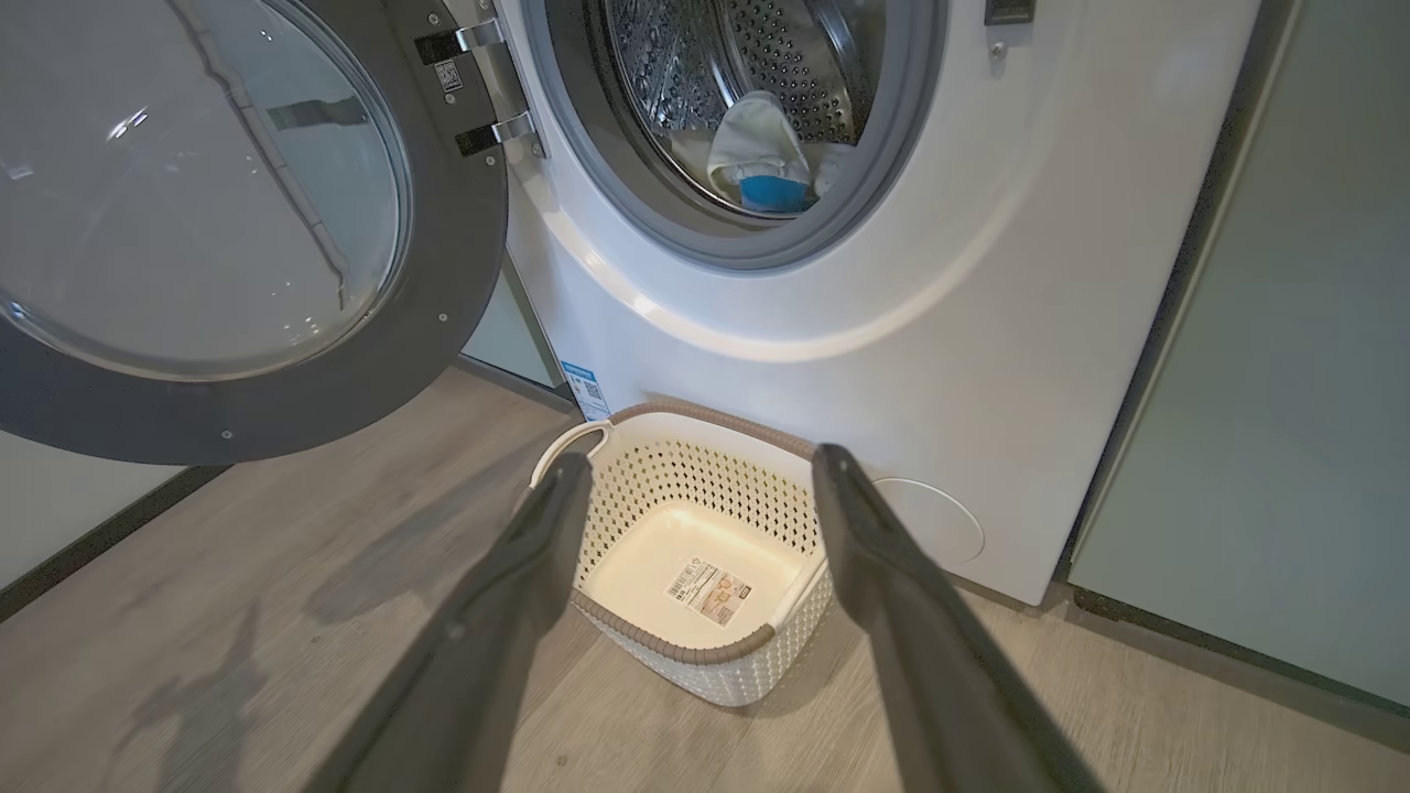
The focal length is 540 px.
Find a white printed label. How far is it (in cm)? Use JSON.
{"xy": [712, 590], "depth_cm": 55.2}
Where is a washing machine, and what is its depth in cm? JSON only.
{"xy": [286, 161], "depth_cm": 38.9}
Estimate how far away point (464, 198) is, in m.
0.460
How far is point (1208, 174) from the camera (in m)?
0.224
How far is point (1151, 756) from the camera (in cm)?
38.4
